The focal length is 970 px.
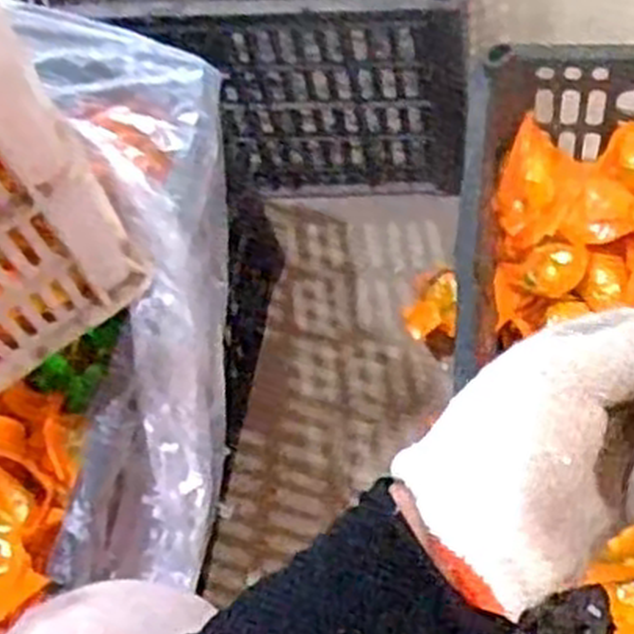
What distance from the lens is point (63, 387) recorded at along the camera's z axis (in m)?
0.60

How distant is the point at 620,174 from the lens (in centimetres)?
69.3

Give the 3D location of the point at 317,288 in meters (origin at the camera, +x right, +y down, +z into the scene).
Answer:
(0.002, -0.024, 0.864)

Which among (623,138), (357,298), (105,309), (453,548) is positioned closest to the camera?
(453,548)

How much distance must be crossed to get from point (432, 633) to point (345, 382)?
0.51 metres

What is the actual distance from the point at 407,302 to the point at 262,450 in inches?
7.00

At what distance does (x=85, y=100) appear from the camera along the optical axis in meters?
0.67

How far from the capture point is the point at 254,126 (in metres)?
0.85

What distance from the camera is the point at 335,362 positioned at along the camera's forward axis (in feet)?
2.72

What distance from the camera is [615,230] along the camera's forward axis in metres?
0.70

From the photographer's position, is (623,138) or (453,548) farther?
(623,138)

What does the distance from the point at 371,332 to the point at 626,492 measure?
50.2 centimetres

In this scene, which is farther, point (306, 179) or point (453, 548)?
point (306, 179)

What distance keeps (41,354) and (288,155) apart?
0.35 meters

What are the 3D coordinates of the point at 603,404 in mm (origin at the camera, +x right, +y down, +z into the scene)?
(95, 29, 312)

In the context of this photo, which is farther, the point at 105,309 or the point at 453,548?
the point at 105,309

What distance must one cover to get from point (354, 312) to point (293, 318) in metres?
0.05

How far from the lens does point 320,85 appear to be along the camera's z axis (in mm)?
796

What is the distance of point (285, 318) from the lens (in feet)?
2.78

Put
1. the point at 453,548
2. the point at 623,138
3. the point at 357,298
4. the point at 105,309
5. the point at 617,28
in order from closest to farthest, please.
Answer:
the point at 453,548 → the point at 105,309 → the point at 623,138 → the point at 357,298 → the point at 617,28

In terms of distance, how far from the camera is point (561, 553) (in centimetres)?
30.9

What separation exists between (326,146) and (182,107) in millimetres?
236

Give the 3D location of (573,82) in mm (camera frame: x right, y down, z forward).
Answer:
(182, -166, 677)
